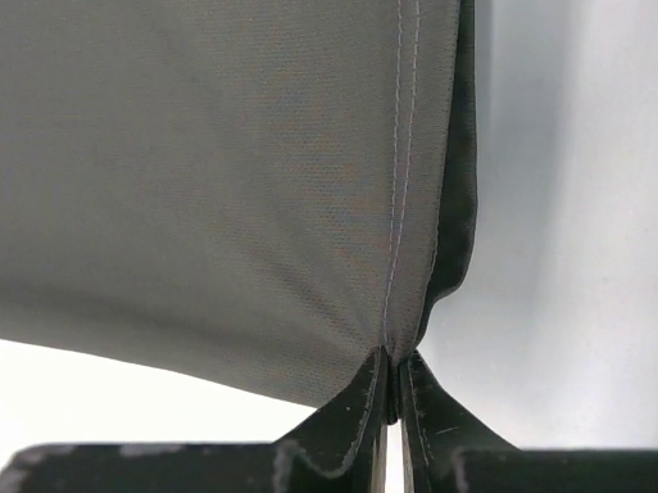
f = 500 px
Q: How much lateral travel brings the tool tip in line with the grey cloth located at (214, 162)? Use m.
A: Should be 0.065m left.
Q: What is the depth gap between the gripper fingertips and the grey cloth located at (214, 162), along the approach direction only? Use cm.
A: 7.2cm or so.
